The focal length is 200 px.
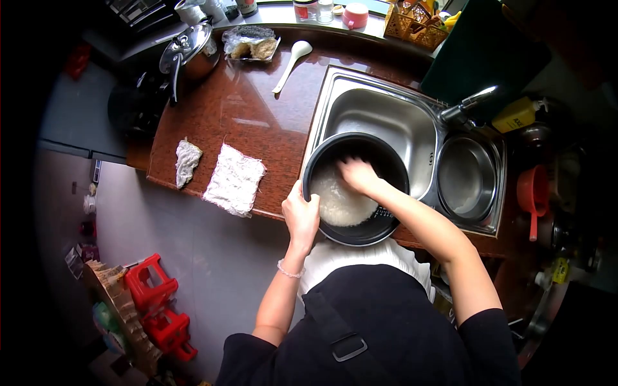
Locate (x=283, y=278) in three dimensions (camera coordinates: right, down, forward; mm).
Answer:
(-90, 149, 324)

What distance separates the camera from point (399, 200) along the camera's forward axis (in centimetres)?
35.4

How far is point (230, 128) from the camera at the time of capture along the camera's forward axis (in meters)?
0.525

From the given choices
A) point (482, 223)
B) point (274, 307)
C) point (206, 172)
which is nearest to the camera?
point (274, 307)

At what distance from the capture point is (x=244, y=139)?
528 mm

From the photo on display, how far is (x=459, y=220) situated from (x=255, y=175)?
679 millimetres

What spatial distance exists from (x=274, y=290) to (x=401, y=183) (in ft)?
1.127

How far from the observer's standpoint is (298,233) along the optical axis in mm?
331

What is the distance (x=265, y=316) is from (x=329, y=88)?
622 mm

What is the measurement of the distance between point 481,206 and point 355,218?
1.999 feet

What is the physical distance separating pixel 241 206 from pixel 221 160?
155 mm

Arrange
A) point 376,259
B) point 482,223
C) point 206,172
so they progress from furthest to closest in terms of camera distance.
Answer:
point 482,223 → point 206,172 → point 376,259

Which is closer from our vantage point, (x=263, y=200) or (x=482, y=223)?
(x=263, y=200)

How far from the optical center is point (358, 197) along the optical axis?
20.11 inches

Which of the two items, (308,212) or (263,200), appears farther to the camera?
(263,200)

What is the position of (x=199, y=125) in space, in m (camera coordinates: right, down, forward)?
(-0.447, -0.234, 0.519)

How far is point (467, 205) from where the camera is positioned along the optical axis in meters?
0.674

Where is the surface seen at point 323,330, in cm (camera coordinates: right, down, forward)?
(-1.2, 15.5, 18.8)

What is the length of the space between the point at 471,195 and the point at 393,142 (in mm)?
406

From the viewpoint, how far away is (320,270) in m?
0.396

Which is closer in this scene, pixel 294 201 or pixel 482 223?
pixel 294 201

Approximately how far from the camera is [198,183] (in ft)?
1.695

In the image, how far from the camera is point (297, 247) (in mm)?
330
